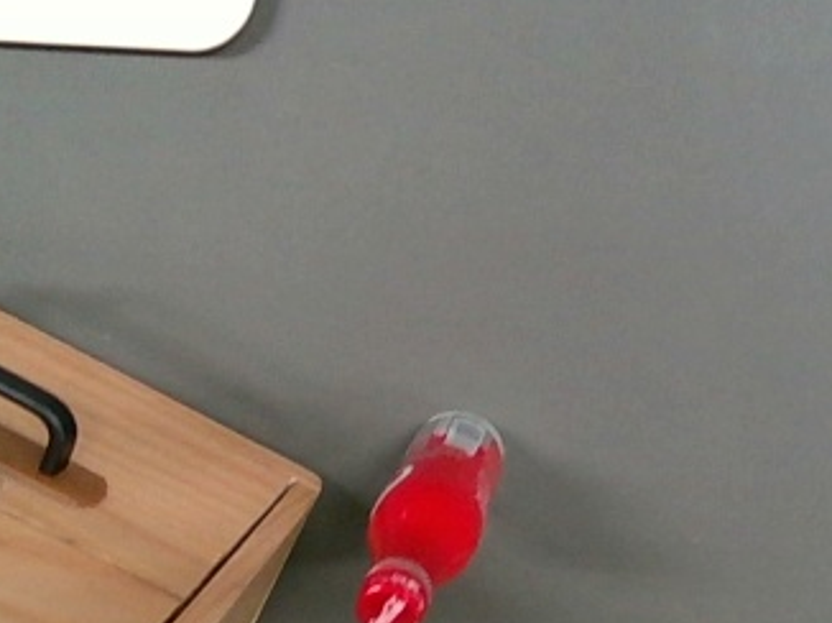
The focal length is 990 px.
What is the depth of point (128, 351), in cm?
55.1
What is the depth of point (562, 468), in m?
0.565
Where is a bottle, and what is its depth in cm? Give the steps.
Location: (427, 522)
Edge pixels: (376, 502), (474, 551)
Size in the image = sqrt((474 - 376)^2 + (551 - 502)^2) = 110 px
True size ≈ 5.0 cm
Distance from the camera = focal length * true size / size in the image = 990 * 5.0 / 110 = 45.0 cm
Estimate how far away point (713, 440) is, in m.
0.556
